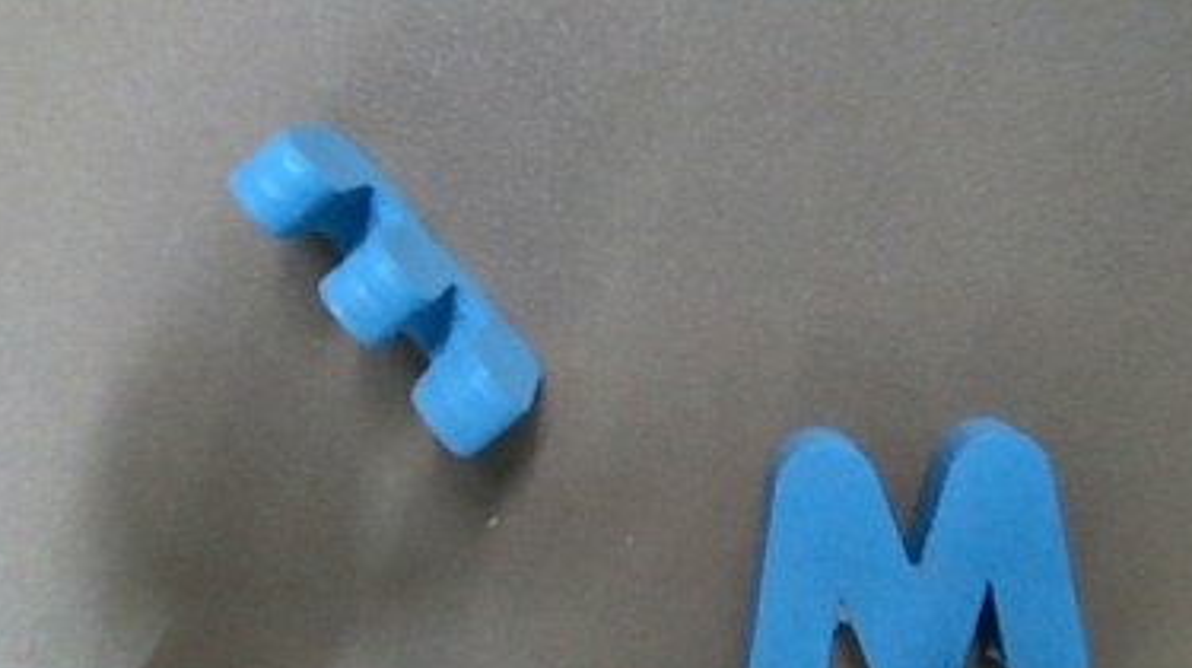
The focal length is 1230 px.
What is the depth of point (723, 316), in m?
0.141
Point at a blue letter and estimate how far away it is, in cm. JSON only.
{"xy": [986, 526], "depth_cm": 13.6}
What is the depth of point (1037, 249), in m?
0.140
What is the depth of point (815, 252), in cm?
14.0
